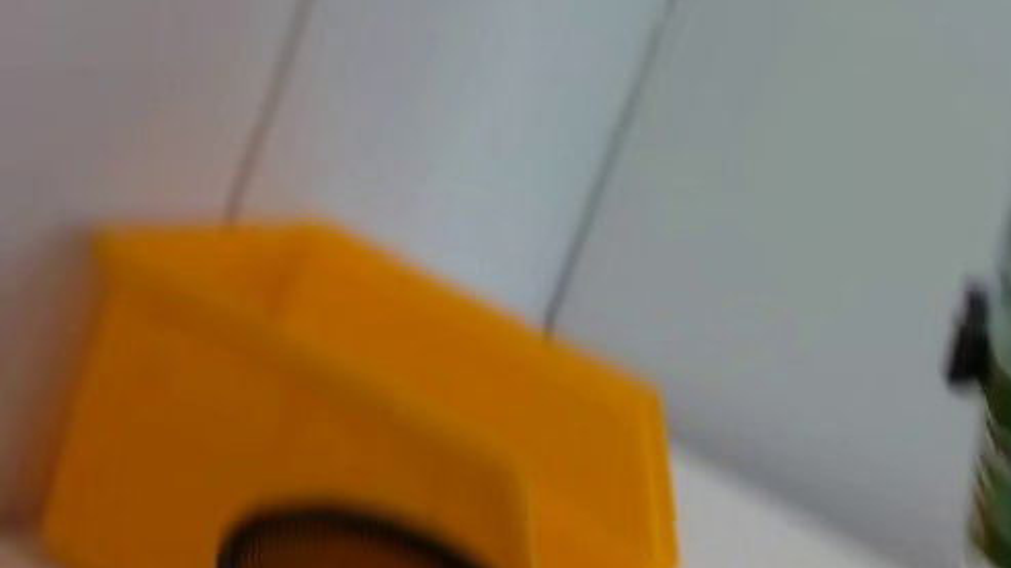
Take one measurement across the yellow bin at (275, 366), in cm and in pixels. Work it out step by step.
Physical size ~ 22.7 cm
Edges: (74, 406), (659, 406)
Size in the image = 659 - 74 = 585 px
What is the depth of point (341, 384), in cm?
42.3
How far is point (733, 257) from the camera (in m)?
0.890
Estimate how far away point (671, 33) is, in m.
0.899
